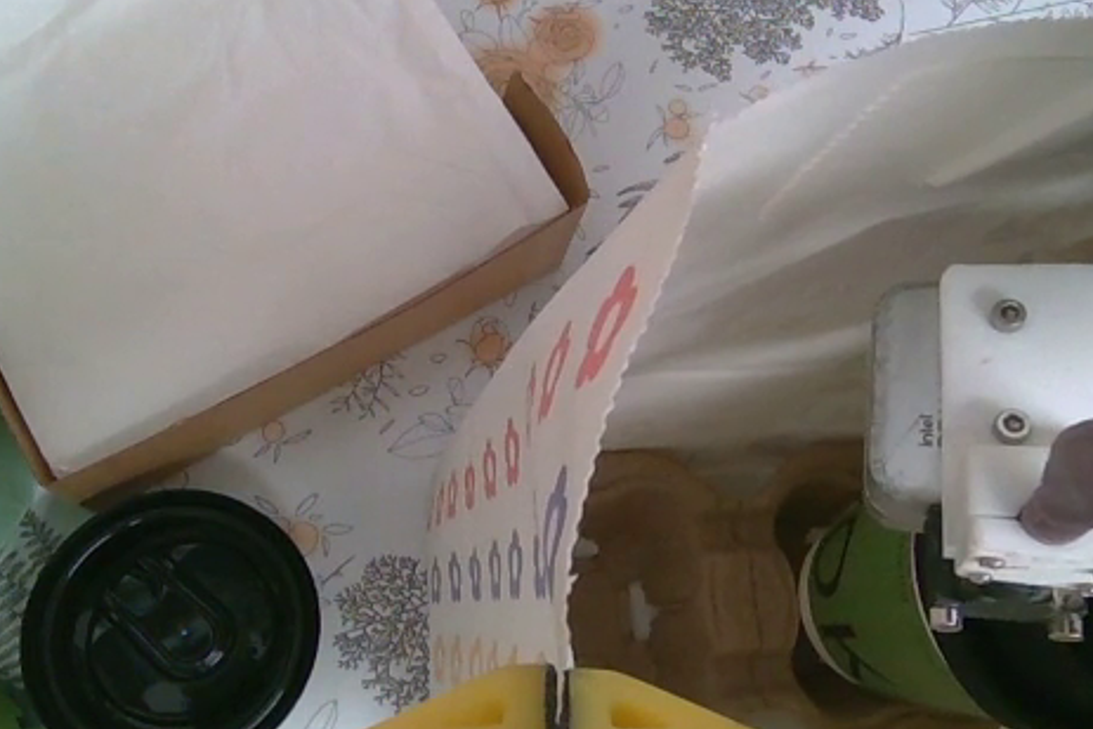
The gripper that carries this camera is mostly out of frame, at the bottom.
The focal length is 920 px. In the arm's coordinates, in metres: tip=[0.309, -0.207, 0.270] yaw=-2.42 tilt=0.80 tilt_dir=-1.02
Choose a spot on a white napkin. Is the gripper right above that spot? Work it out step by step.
White napkin: at (187, 130)
Spot straight below the gripper: (436, 703)
Gap right in the image ≈ -0.098 m
Gap up in the image ≈ 0.196 m
Image right, in the arm's axes = (cos(yaw), sin(yaw)) = (cos(-2.42), sin(-2.42)) = (-0.751, -0.661)
Image up, in the arm's axes = (-sin(yaw), cos(yaw)) = (0.661, -0.751)
Move = gap right × image right + gap up × image up = -0.098 × (-0.751, -0.661) + 0.196 × (0.661, -0.751) = (0.203, -0.082) m
New position = tip + move = (0.309, -0.207) + (0.203, -0.082) = (0.512, -0.289) m
Distance to move = √(0.203² + (-0.082)²) = 0.219 m
Lined up (within 0.02 m)? 0.219 ≥ 0.02, so no
